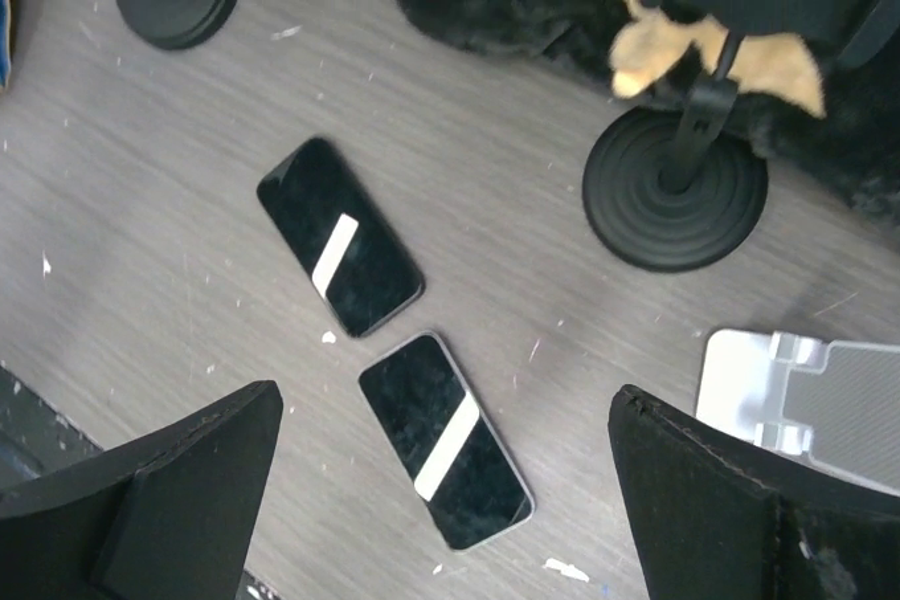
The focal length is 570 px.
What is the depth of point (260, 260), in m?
0.448
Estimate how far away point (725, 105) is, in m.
0.227
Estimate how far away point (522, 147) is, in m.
0.398
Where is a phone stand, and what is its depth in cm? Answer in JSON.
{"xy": [674, 178], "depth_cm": 33.2}
